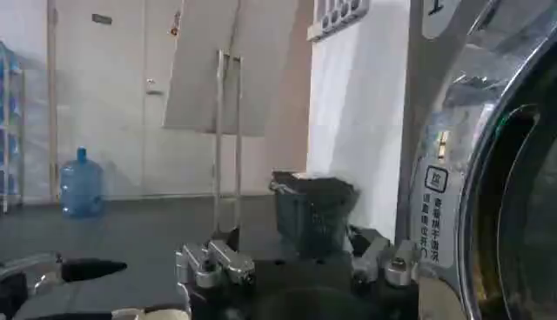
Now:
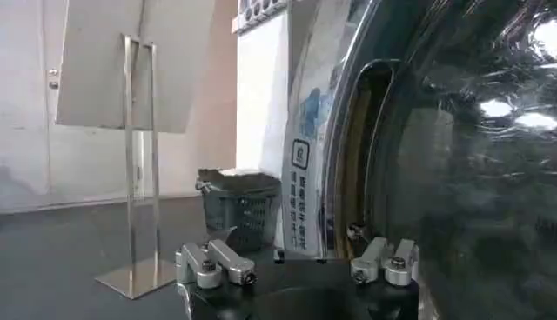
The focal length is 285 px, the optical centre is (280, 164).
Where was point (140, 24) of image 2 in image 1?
[232, 39]
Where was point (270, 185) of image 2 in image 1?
[341, 191]
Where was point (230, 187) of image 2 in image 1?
[303, 190]
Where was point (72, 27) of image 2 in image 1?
[180, 46]
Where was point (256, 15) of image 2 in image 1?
[333, 22]
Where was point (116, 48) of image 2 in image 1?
[212, 62]
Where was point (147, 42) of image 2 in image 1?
[236, 55]
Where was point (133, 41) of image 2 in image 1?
[225, 55]
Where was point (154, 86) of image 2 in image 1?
[240, 95]
